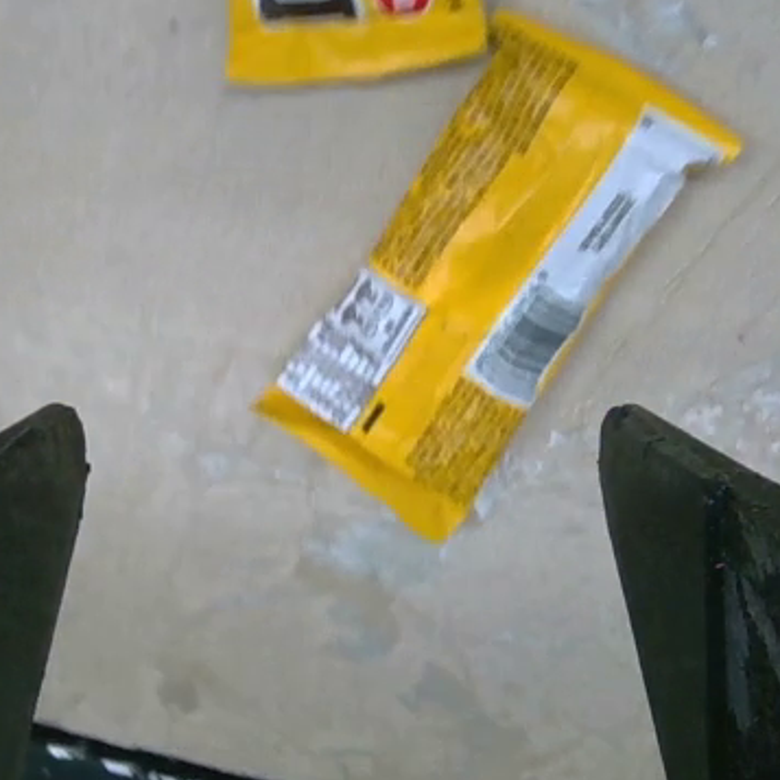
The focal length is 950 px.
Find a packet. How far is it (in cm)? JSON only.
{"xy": [407, 387], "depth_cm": 24.4}
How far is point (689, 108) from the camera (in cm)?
22.4
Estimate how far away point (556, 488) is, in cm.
26.2
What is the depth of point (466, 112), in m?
0.231
